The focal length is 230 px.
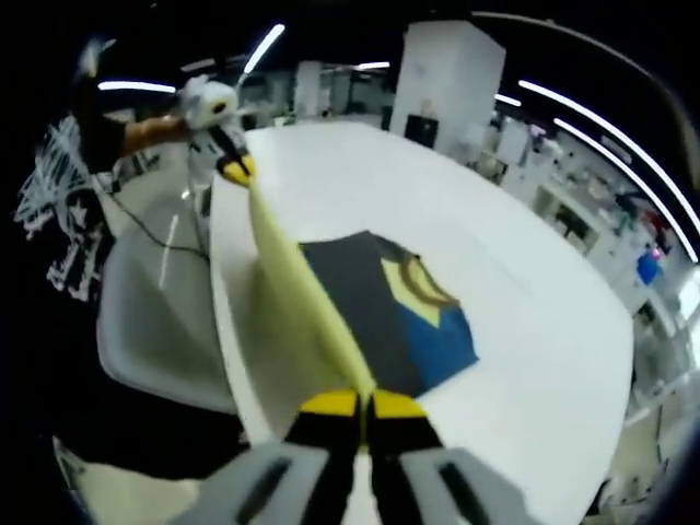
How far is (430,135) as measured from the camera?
220.6cm

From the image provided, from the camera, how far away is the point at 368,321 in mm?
320

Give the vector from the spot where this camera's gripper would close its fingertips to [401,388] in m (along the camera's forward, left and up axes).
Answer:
(0.129, -0.040, -0.075)

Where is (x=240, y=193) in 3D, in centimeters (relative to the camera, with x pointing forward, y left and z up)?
(56.1, 34.5, 25.6)

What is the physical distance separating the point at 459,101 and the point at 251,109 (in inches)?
164.96

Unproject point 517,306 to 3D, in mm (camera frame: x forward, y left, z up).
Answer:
(384, -319, -50)

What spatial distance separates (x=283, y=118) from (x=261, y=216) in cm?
170.8

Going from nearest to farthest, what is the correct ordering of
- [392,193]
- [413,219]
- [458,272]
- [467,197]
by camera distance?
[458,272] < [413,219] < [392,193] < [467,197]

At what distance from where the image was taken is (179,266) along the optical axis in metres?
0.30

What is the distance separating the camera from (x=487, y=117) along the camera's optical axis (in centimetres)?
222.1

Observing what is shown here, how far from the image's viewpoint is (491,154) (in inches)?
75.59

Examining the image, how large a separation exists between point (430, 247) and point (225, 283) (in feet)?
1.32

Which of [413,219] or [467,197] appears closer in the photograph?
[413,219]

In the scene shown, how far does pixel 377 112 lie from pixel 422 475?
5.47 metres

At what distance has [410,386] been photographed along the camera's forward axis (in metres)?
0.26

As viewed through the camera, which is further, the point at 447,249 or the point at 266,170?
the point at 266,170

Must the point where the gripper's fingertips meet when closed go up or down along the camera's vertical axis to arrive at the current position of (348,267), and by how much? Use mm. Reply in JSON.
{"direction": "up", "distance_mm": 80}

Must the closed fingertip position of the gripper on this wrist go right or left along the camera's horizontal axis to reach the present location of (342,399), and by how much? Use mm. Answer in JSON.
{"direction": "left", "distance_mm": 20}

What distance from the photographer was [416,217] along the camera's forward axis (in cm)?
55.4

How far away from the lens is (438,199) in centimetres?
66.0

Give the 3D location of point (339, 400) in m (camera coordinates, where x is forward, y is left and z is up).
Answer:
(0.101, 0.010, -0.058)

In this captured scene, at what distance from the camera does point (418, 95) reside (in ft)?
6.92

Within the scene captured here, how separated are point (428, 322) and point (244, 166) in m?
0.35

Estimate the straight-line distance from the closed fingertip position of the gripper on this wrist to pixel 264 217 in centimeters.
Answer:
16.5

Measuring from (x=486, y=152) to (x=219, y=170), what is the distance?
2679mm

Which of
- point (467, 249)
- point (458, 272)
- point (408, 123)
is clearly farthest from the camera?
point (408, 123)

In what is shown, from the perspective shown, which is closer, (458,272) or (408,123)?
(458,272)
